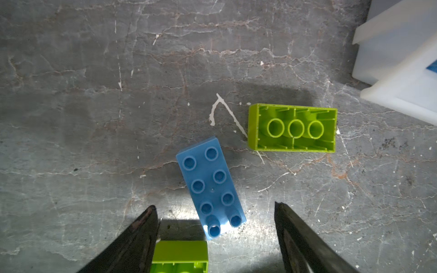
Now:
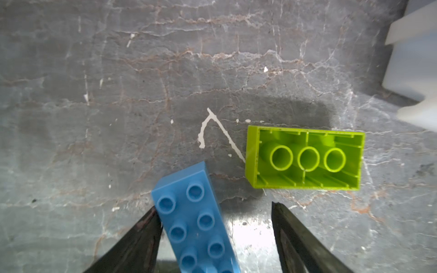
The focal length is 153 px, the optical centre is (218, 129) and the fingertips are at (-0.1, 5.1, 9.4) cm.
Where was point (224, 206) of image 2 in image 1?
[231, 173]
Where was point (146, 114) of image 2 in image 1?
[168, 98]
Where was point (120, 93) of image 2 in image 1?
[147, 81]
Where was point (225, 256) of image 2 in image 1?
[234, 206]
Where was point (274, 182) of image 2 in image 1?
[270, 147]
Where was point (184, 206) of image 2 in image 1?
[202, 165]
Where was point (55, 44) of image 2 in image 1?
[96, 42]
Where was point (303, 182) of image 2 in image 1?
[292, 147]
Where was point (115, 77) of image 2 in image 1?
[143, 68]
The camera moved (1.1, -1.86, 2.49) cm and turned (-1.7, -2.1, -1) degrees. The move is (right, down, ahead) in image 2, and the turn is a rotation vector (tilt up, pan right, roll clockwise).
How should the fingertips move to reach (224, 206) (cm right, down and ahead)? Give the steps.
Same point in image 1: (231, 173)
Lens distortion: small
Corrected for the turn = (231, 173) rotated by (1.7, 2.1, 1) degrees = (236, 169)
Shift in y = 169 - 206 = -37 px
Pixels from centre = 169 - 129 = 40 px
Depth = (focal length * move down - pixels from centre * move ahead) / shift = (153 * (-1.86) - 40 * 2.49) / (-37) = (-284.58 - 99.6) / (-37) = -384.18 / (-37) = 10.4 cm
Right of the camera ≈ 0.5 cm
Down from the camera ≈ 4.9 cm
Offset = (right, down, depth) - fingertips = (0.5, 4.9, 10.4) - (-0.1, 5.1, 9.4) = (0.6, -0.2, 1.0) cm
Between the fingers? maybe
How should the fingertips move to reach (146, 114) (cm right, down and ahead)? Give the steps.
Same point in image 1: (168, 98)
Lens distortion: small
Corrected for the turn = (168, 98) rotated by (1.7, 2.1, 1) degrees = (174, 93)
Shift in x = 174 - 146 = 28 px
Pixels from centre = 174 - 218 = -44 px
Depth = (focal length * move right - pixels from centre * move ahead) / shift = (153 * 1.1 - (-44) * 2.49) / 28 = (168.3 - (-109.56)) / 28 = 277.86 / 28 = 9.9 cm
Right of the camera = (x - centre x) * depth / focal length = (146 - 218) * 9.9 / 153 = -4.7 cm
Down from the camera = (y - centre y) * depth / focal length = (114 - 129) * 9.9 / 153 = -1.0 cm
Offset = (right, down, depth) - fingertips = (-4.7, -1.0, 9.9) - (-0.1, 5.1, 9.4) = (-4.6, -6.1, 0.5) cm
Between the fingers? no
